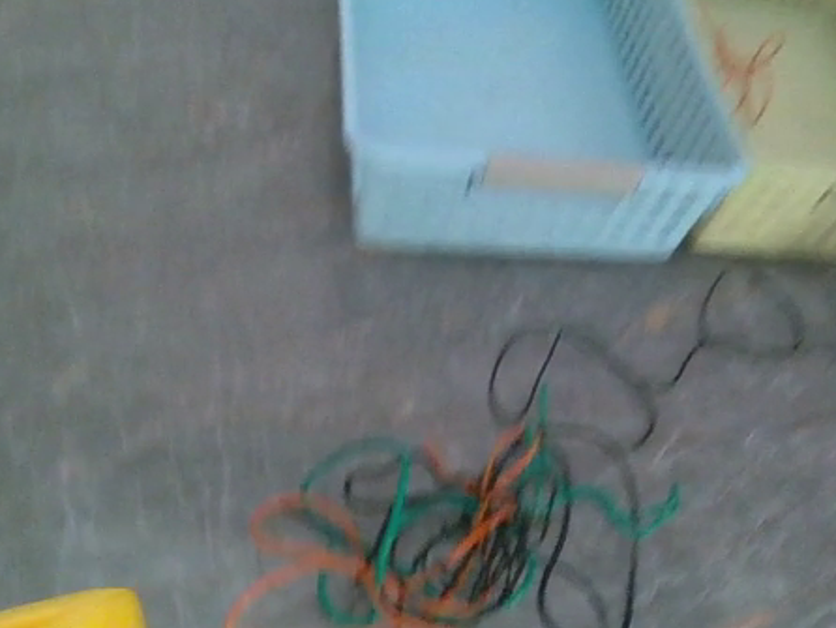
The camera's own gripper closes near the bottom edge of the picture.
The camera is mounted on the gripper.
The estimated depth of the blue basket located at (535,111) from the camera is 49.5 cm.
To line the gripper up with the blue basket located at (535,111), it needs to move 2.5 cm right.
